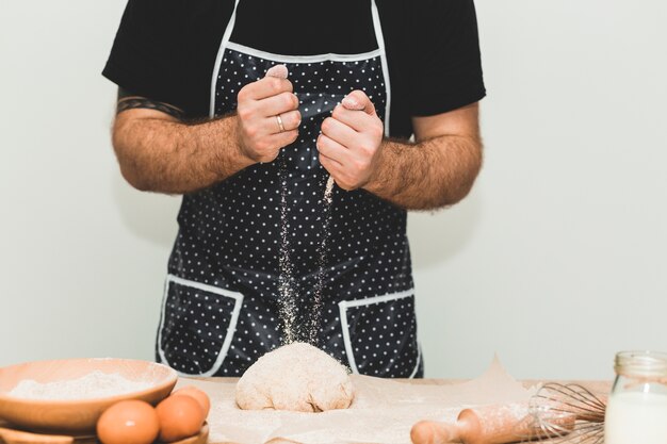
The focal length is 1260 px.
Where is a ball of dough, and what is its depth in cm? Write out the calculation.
Pixel: (295, 381)
Edge pixels: (237, 384), (351, 380)
Span in the image = √((351 − 237)² + (384 − 380)²) = 114 px
Physical span ≈ 17.5 cm
Distance = focal length × physical span ÷ span in the image = 1260 × 17.5 ÷ 114 = 193.4 cm
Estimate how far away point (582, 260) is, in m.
2.78
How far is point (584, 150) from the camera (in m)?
2.76
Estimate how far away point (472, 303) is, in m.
2.82
